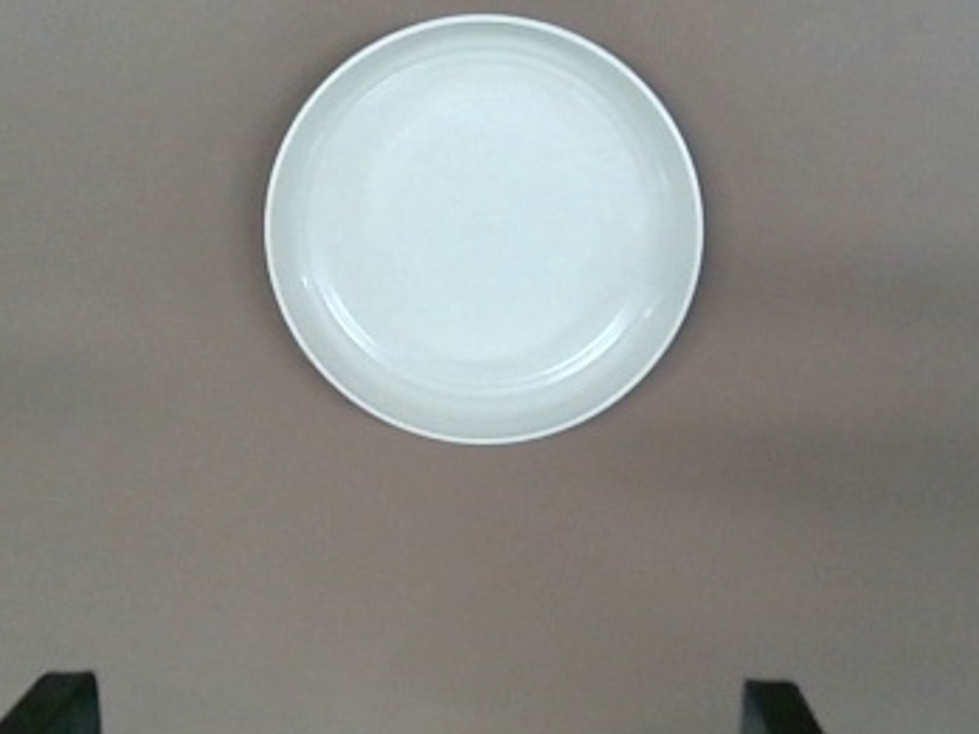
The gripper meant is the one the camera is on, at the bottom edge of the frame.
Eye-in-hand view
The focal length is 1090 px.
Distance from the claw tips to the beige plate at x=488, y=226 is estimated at 364 millimeters.
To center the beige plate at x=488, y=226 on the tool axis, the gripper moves 8 millimeters right and 57 millimeters up.
